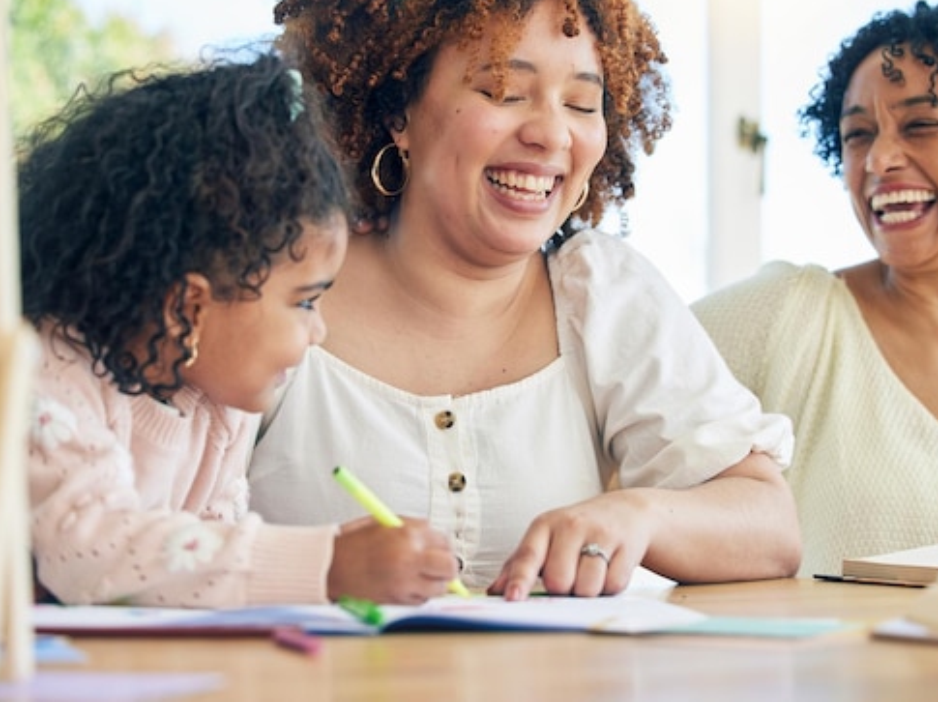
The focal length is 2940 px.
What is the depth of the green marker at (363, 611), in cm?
159.6
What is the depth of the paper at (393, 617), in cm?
159.0
